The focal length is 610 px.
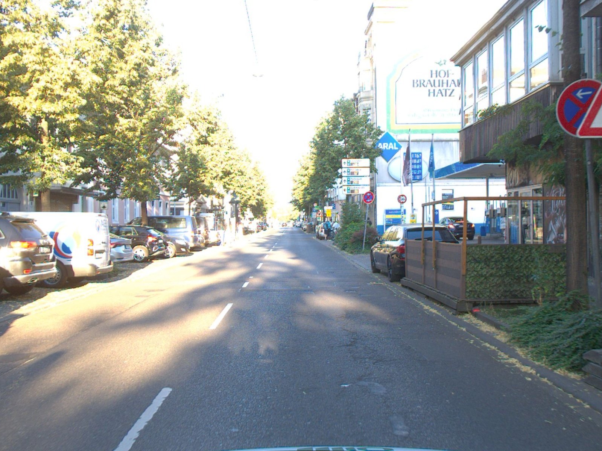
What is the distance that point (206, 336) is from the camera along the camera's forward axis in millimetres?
8306

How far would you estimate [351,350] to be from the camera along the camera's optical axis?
24.5 ft

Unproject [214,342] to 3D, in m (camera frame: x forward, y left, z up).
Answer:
(7.94, 1.12, -1.45)

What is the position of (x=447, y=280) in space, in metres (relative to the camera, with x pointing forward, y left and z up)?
(11.31, -2.75, -0.97)

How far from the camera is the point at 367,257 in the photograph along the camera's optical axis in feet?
86.4

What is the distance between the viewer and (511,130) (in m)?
15.1

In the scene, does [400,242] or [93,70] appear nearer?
[400,242]

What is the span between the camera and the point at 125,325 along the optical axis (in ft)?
31.6

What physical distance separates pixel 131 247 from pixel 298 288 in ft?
29.8

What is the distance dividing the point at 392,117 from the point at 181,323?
148 ft

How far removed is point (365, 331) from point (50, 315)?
586 centimetres

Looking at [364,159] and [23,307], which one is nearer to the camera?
[23,307]

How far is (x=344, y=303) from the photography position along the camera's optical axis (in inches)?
466

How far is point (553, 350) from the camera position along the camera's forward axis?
22.0 feet

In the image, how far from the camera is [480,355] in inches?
286

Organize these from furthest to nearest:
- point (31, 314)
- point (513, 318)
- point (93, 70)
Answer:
point (93, 70)
point (31, 314)
point (513, 318)

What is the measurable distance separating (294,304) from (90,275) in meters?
6.65

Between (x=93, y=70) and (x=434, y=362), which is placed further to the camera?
(x=93, y=70)

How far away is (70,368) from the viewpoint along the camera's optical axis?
6.70 meters

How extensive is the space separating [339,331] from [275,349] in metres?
1.45

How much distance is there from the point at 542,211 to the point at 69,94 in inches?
547

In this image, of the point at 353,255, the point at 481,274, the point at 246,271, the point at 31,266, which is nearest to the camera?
the point at 481,274

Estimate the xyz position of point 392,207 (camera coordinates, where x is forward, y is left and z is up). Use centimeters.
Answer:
(5221, -789, 147)
